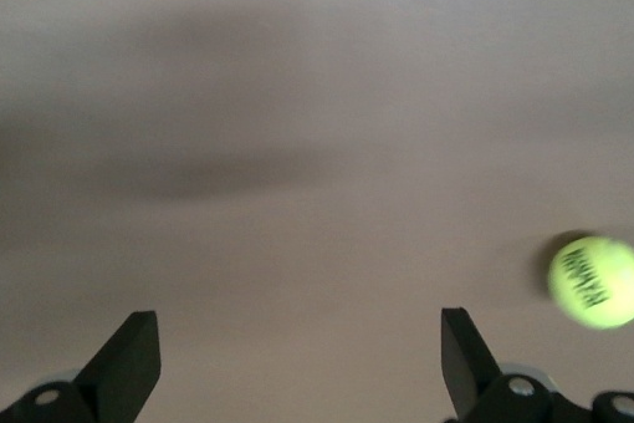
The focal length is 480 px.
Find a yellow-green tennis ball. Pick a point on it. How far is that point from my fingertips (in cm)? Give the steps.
Where the fingertips would meet: at (300, 318), depth ≈ 16.4 cm
Yellow-green tennis ball: at (598, 278), depth ≈ 36.2 cm
Ahead = object depth − fingertip depth = 36.2 − 16.4 = 19.8 cm
Right of the fingertips ≈ 21.3 cm
Down from the fingertips ≈ 4.3 cm
Distance = √(ahead² + right² + down²) = √(19.8² + 21.3² + 4.3²) = 29.4 cm
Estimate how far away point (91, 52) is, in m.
0.346
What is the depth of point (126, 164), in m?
0.373
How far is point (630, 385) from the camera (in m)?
0.461
